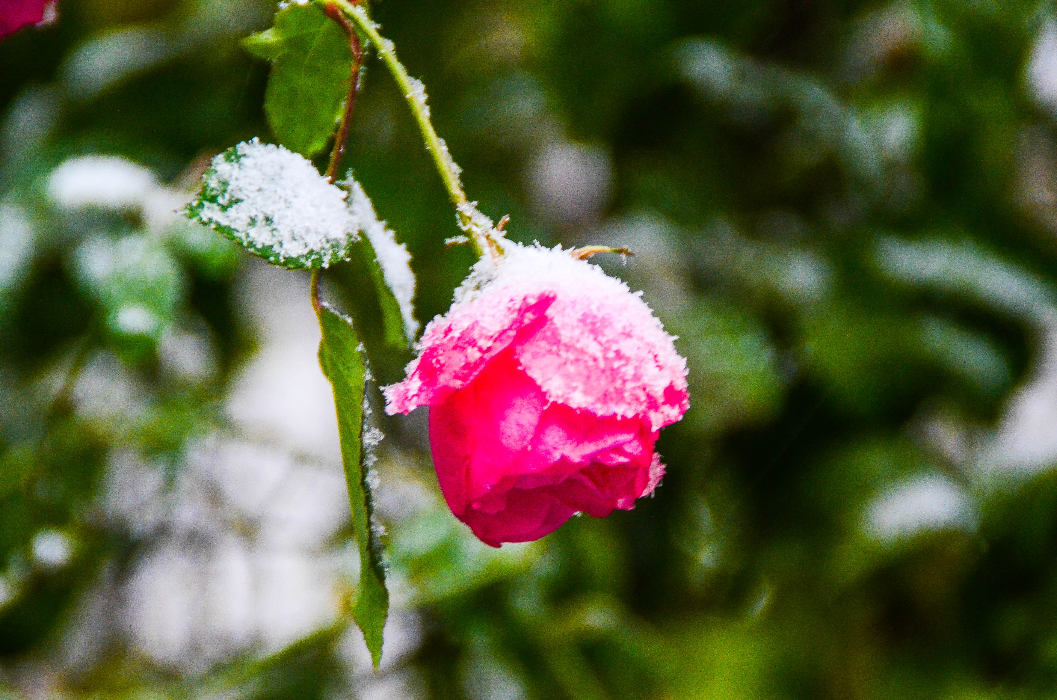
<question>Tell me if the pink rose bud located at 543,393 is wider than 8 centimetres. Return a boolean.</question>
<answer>False</answer>
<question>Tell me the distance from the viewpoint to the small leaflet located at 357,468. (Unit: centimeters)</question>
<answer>22.1 centimetres</answer>
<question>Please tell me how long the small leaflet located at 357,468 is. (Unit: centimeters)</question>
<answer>6.1 centimetres</answer>
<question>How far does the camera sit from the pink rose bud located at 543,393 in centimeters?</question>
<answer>22.7 centimetres</answer>
